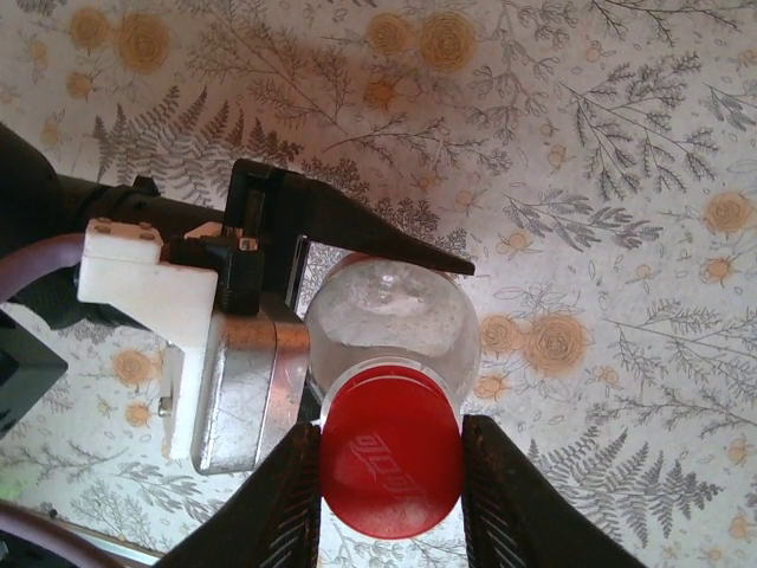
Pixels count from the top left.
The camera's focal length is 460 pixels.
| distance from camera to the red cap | 8.5 cm |
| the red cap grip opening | 2.7 cm |
